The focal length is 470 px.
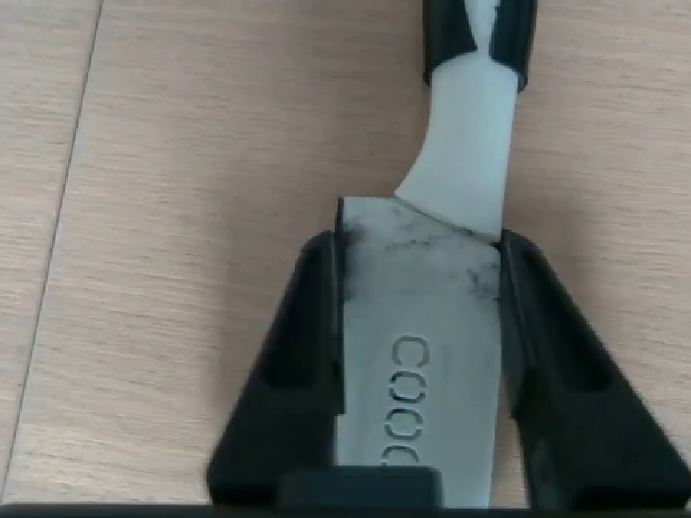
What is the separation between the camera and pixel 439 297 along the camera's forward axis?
114 millimetres

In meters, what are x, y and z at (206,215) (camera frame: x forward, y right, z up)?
(0.159, -0.045, 0.014)

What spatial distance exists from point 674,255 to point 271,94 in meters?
0.140

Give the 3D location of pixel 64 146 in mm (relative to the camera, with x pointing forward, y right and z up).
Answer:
(164, -93, 38)

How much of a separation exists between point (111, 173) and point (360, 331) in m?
0.105

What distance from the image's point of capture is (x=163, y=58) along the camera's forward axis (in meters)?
0.163

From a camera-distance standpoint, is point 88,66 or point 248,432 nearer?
point 248,432

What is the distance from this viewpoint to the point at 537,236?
0.142 meters

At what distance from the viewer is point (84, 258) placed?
15.9 cm

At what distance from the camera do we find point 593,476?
0.214 feet

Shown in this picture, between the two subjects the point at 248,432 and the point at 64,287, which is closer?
the point at 248,432

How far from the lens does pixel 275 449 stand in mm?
72

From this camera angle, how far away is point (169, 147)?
162 mm

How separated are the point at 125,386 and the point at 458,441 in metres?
0.105

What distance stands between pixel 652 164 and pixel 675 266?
0.108 feet

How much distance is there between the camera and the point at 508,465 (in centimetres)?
12.9
